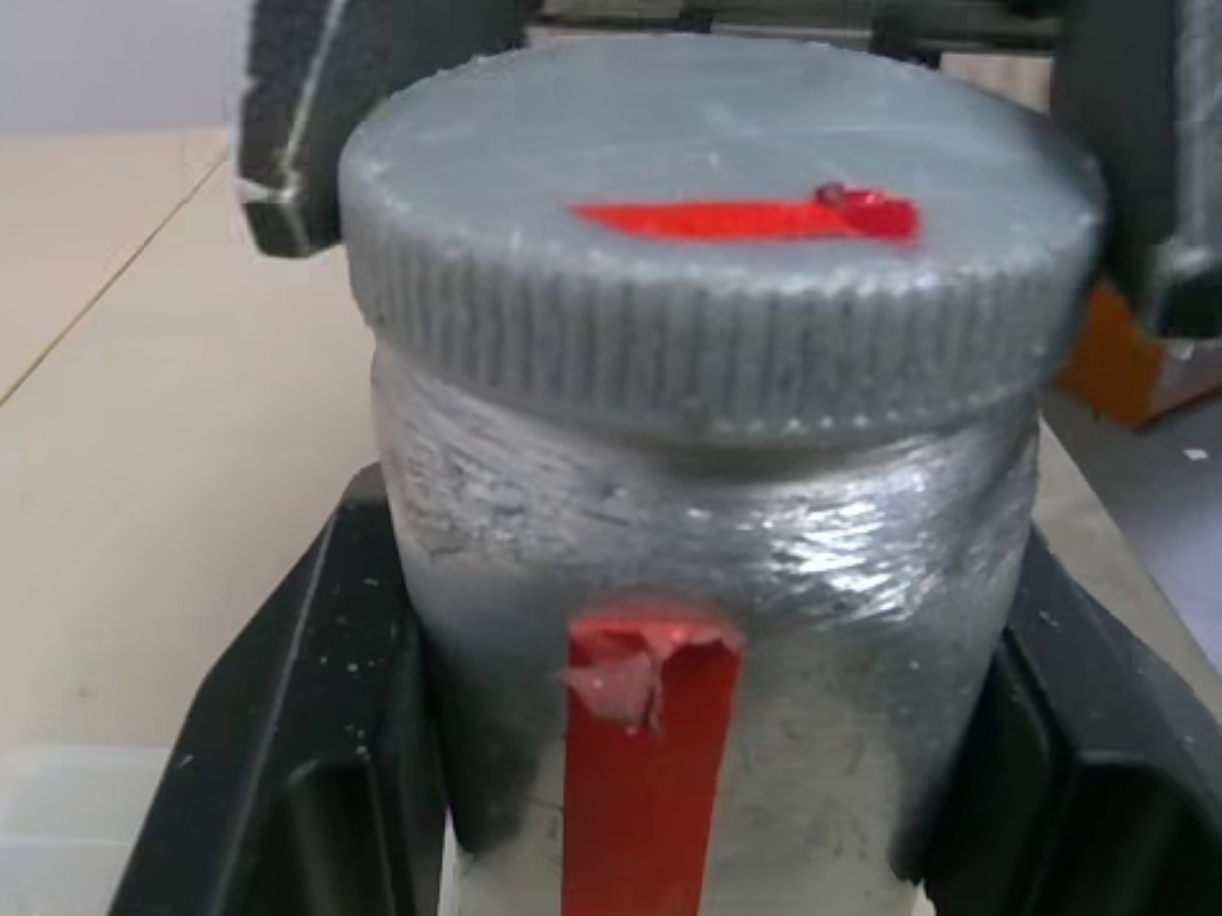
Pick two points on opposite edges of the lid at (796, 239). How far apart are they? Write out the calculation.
Real size ≈ 4.3 cm
Endpoints: (346, 239), (1099, 239)
Size in the image = 1099 − 346 = 753 px
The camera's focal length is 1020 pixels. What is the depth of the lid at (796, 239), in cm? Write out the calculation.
Depth = focal length × real size ÷ size in the image = 1020 × 4.3 ÷ 753 = 5.8 cm
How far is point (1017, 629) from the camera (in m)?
0.068
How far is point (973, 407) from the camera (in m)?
0.054
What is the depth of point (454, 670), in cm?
6.8
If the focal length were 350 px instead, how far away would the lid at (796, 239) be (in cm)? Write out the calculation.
Depth = focal length × real size ÷ size in the image = 350 × 4.3 ÷ 753 = 2.0 cm
